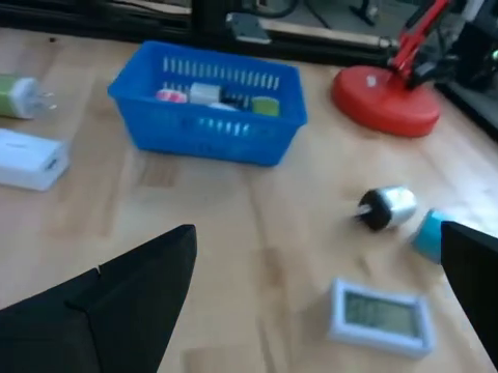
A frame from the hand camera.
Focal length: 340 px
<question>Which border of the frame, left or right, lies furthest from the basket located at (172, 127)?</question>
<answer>right</answer>
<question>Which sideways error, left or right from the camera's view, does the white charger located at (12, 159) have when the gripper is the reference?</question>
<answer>left</answer>
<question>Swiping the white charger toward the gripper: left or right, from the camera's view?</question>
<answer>right</answer>
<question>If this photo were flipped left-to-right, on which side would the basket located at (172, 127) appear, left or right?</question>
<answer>right</answer>
